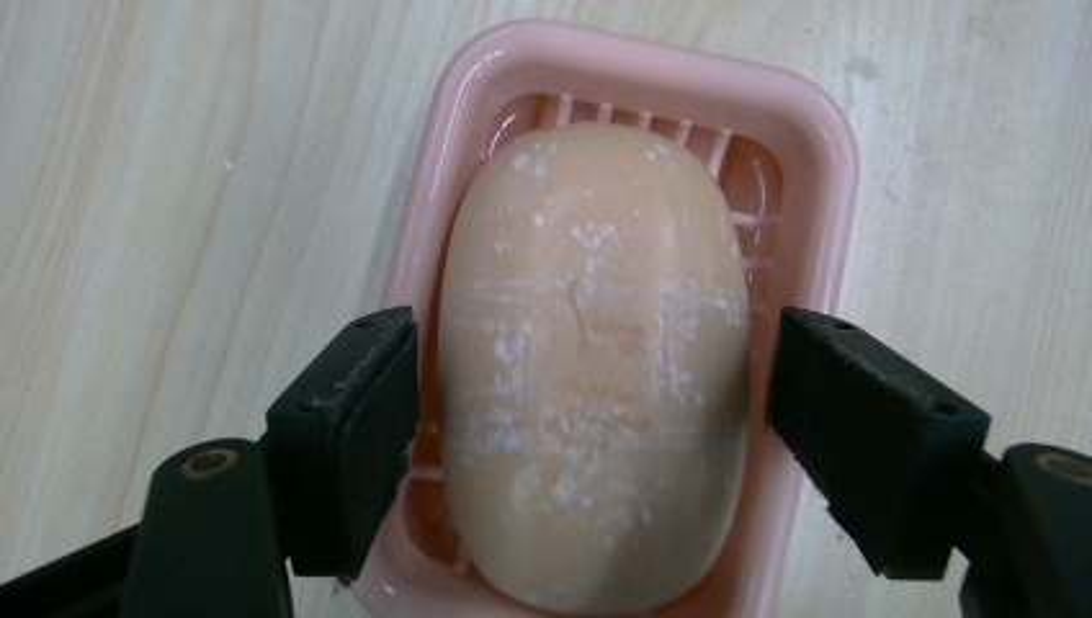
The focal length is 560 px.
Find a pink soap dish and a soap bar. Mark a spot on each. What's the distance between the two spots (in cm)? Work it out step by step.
Pink soap dish: pixel (544, 73), depth: about 12.1 cm
Soap bar: pixel (593, 341), depth: about 8.4 cm
Gap in the image plane: about 5.6 cm
Depth gap = 12.1 - 8.4 = 3.7 cm
Straight-line distance = sqrt(gap in the image plane^2 + depth gap^2) = sqrt(5.6^2 + 3.7^2) = 6.7 cm
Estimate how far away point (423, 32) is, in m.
0.143
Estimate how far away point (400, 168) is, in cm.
14.1
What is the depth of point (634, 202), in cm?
8.7
